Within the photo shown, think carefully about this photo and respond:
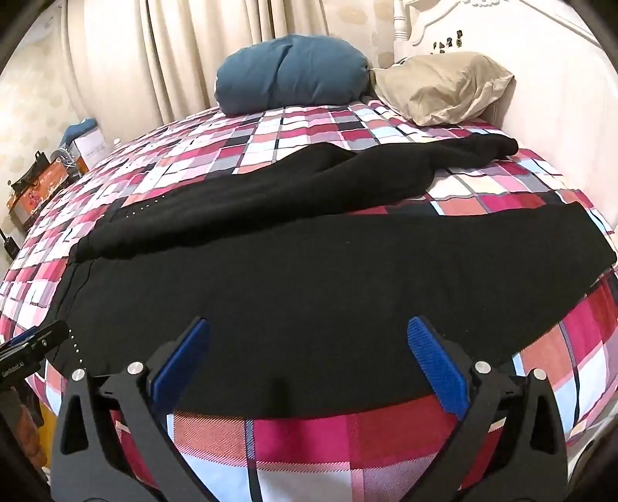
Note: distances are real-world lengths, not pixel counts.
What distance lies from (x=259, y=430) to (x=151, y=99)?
1.836 meters

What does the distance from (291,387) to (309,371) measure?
16mm

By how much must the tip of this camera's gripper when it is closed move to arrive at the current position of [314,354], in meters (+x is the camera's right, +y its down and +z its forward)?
(0.002, 0.034, 0.020)

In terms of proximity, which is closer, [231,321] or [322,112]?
[231,321]

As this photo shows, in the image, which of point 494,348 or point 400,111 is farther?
point 400,111

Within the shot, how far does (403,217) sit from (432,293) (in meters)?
0.096

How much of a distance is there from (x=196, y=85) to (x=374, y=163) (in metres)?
1.536

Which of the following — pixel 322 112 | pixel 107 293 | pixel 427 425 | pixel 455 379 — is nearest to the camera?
pixel 455 379

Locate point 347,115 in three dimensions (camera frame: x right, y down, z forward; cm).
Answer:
(10.1, -35.9, 55.6)

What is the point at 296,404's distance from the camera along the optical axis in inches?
5.06

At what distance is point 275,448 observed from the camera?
0.361 feet

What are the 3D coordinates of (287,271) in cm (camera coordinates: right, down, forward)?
(-1.8, 1.8, 20.2)

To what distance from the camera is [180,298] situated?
0.195m

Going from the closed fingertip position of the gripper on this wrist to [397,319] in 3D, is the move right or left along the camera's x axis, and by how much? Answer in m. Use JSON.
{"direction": "right", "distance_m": 0.062}

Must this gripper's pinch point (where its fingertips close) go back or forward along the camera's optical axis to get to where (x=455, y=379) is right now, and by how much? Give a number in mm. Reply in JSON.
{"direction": "back", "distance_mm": 68}

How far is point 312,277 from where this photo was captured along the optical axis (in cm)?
19.5

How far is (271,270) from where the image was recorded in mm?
205

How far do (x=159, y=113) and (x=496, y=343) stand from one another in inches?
73.34

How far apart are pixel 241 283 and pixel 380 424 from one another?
15.6 cm

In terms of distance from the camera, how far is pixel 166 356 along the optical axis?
72 mm

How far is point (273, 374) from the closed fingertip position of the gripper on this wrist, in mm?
55

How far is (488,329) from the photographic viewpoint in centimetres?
13.2

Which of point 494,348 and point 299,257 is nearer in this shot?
point 494,348

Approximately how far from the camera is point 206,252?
233 mm

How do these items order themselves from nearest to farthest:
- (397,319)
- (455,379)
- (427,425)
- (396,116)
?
(455,379) → (427,425) → (397,319) → (396,116)

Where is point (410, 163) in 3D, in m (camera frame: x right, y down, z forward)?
(0.125, -0.107, 0.262)

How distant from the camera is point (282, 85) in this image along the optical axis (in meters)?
0.618
